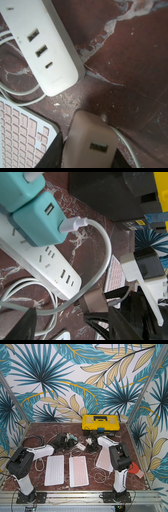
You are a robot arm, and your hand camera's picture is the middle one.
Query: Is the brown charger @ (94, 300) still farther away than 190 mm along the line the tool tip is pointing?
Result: no
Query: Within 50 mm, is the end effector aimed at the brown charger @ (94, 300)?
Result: no
